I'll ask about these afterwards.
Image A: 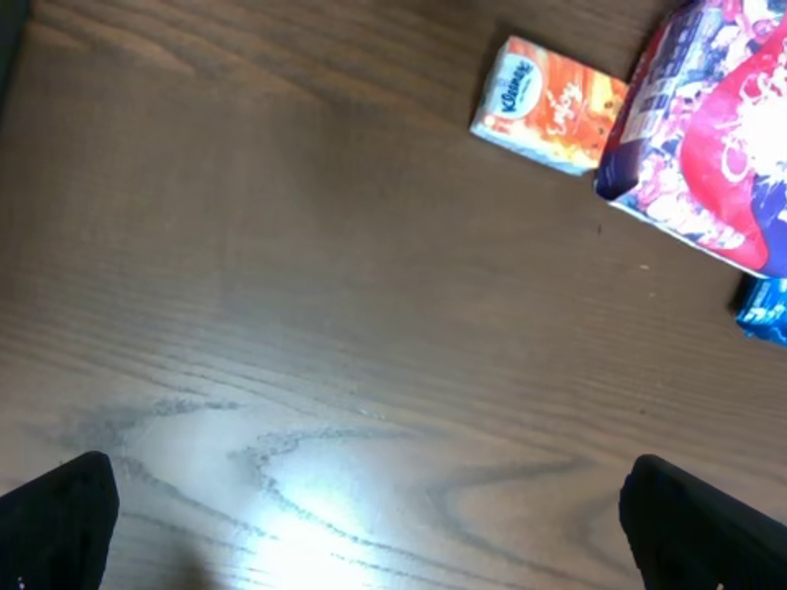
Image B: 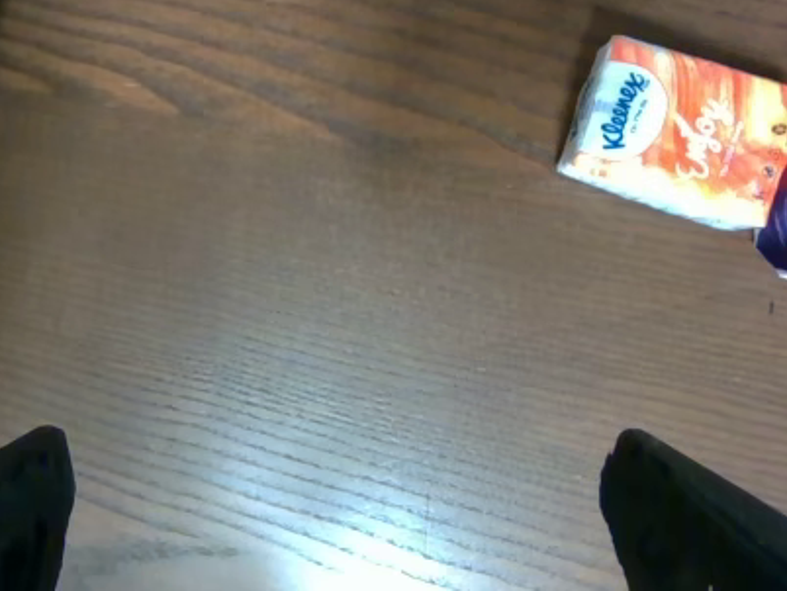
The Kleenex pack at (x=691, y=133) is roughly 75 millimetres across.
